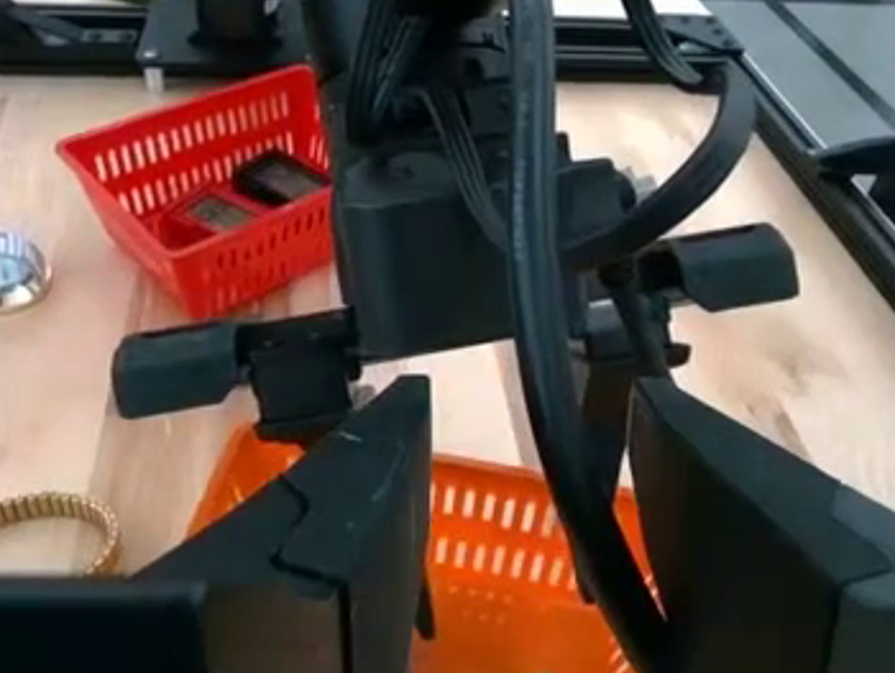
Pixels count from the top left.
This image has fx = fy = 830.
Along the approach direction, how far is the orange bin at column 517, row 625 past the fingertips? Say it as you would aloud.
fourteen centimetres
